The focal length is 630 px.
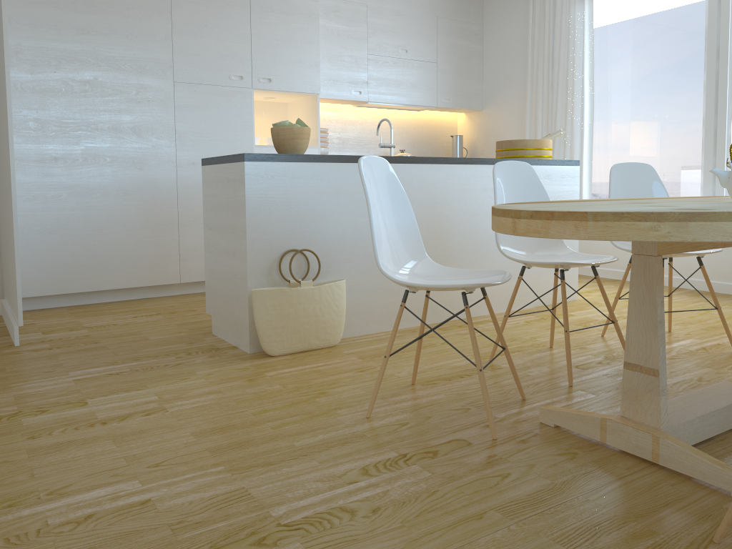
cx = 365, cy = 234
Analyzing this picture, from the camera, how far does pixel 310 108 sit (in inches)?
208

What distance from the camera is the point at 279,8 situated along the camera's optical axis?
16.2 ft

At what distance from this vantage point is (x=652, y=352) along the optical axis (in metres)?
1.79

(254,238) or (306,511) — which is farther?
(254,238)

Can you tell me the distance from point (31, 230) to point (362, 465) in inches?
126

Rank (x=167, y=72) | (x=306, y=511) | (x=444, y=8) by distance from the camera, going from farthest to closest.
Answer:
(x=444, y=8), (x=167, y=72), (x=306, y=511)

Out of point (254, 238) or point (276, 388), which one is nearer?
point (276, 388)

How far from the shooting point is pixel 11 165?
10.4ft

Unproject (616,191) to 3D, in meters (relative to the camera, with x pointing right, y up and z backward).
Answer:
(1.29, 0.22, -3.26)

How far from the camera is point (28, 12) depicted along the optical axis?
3996 millimetres

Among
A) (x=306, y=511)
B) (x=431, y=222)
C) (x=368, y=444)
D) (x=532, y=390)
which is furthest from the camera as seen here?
(x=431, y=222)

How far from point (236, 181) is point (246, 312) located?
0.63m

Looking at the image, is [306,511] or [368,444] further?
[368,444]

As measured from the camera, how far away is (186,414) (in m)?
2.21

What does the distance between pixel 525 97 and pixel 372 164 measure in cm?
400

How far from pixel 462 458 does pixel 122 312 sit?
9.48 ft

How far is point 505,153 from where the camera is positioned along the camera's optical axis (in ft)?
13.9

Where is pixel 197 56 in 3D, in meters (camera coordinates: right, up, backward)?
(-1.23, 1.30, -4.60)

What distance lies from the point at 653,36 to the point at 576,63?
2.06 ft

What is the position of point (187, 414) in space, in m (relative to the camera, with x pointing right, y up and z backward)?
(-0.62, -0.63, -2.21)

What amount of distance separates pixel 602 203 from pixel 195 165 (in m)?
3.34

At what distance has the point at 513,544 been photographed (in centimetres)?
139

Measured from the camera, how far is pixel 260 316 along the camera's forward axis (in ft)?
9.54
